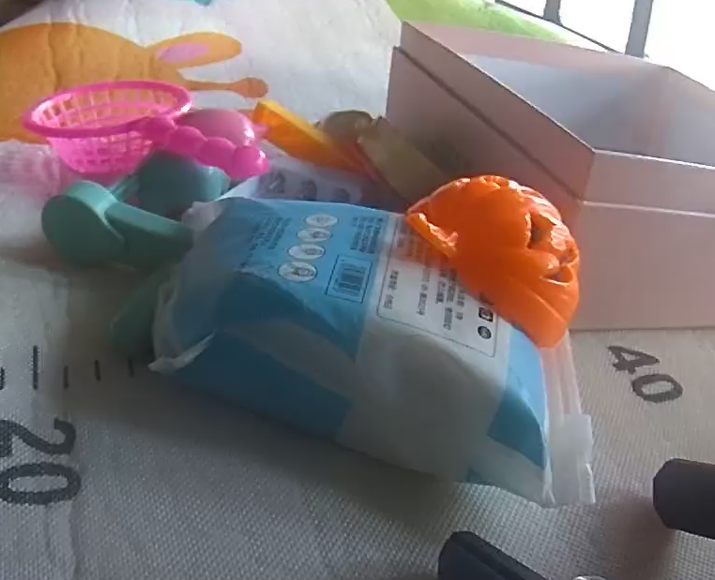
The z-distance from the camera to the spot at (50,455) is 0.166 m.
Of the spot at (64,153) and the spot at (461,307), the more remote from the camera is the spot at (64,153).
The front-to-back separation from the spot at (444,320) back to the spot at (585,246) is 0.062 m.
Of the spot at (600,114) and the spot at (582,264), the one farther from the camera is the spot at (600,114).
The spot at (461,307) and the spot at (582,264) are 0.081 m apart.
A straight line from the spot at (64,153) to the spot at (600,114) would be 0.327 m long.
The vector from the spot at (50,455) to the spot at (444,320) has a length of 0.106 m.
